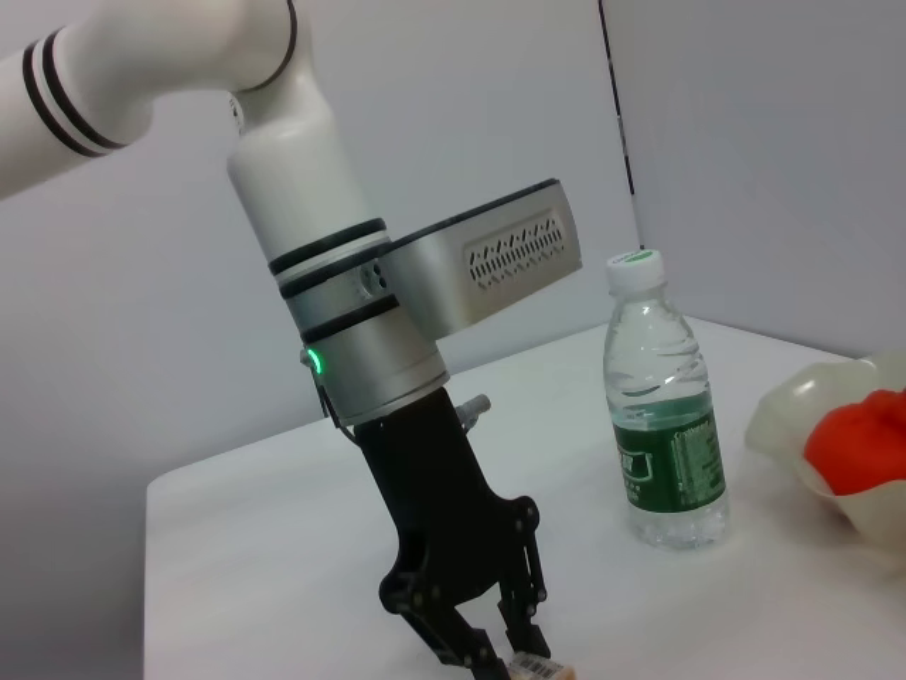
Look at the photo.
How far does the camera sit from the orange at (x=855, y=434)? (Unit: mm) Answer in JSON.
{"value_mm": 495}
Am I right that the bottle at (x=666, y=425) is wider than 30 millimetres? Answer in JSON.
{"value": true}
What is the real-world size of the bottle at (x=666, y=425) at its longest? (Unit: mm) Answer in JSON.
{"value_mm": 180}
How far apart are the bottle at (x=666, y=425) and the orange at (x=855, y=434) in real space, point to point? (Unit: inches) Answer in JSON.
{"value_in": 4.3}
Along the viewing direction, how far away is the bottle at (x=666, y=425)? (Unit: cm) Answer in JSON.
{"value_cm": 49.3}
